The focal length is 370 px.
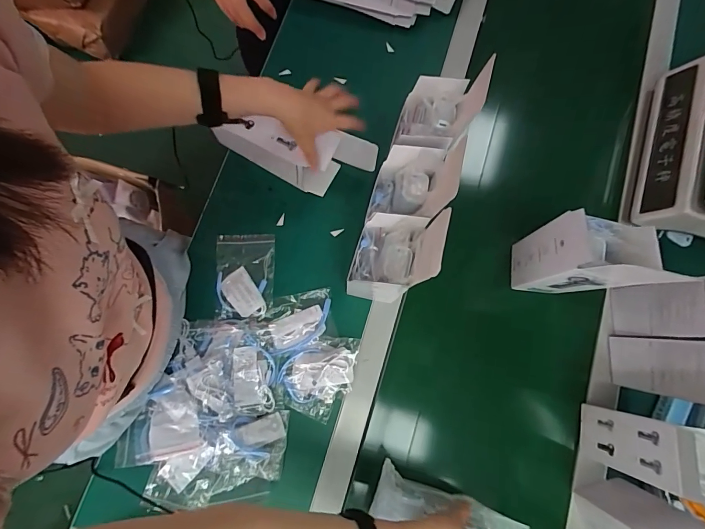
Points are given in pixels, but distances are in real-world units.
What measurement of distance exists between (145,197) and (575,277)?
974mm

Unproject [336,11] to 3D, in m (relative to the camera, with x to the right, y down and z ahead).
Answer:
(-0.028, -0.453, 0.662)

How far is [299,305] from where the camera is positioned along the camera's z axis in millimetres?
559

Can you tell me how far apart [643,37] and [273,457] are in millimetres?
906

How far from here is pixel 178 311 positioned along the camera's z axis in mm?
504

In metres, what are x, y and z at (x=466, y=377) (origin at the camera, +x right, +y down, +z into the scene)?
(0.239, 0.237, 0.775)

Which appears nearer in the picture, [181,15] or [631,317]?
[631,317]

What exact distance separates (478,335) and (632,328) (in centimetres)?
28.5

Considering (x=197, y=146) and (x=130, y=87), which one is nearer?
(x=130, y=87)

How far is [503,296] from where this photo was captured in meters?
0.76

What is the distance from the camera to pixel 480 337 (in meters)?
0.78

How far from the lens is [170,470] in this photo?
502mm

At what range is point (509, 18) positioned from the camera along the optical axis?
2.278 ft

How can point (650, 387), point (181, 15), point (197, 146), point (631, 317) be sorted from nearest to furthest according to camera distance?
1. point (650, 387)
2. point (631, 317)
3. point (197, 146)
4. point (181, 15)

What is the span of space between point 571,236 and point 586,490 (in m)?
0.35

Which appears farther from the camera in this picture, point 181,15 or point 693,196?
point 181,15

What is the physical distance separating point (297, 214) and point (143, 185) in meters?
0.58

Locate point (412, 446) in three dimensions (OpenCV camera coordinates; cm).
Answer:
(12.2, 37.0, 75.4)

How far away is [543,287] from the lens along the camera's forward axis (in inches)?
21.14

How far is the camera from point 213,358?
20.42 inches

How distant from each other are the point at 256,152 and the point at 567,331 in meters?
0.64

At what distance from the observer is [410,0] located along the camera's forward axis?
2.084 feet

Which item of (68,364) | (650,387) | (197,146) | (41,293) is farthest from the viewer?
(197,146)
